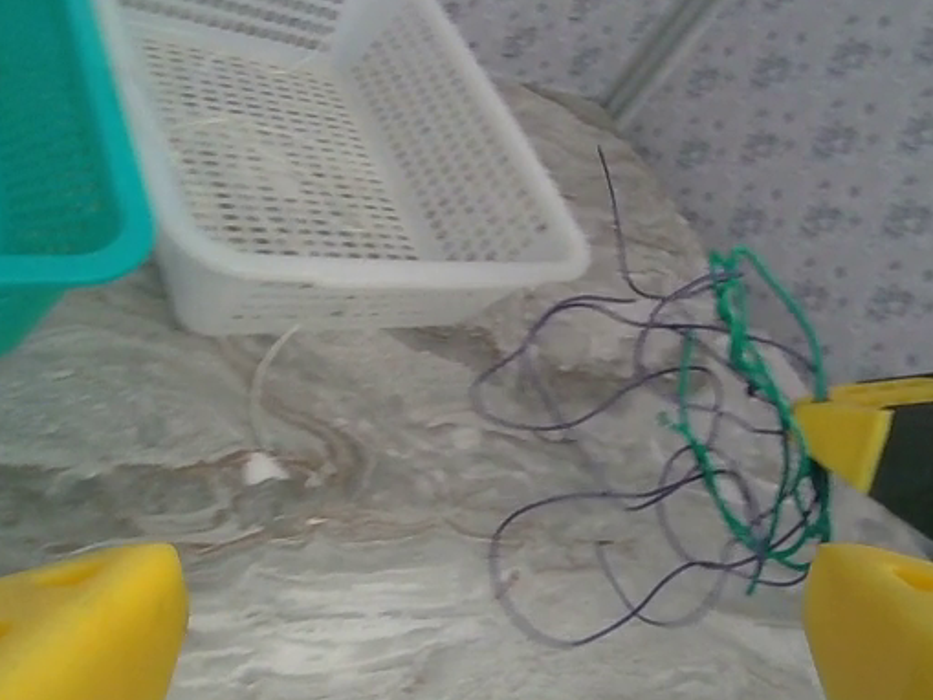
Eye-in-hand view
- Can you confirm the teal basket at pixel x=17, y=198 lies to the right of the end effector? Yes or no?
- no
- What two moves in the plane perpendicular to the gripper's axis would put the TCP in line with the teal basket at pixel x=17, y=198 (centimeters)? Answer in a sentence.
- Shift 23.7cm to the left and 2.9cm down.
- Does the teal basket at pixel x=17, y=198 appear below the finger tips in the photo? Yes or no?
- No.
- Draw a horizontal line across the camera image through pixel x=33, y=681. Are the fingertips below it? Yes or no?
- No.
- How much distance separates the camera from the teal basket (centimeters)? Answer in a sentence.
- The distance between the camera and the teal basket comes out to 35.5cm.
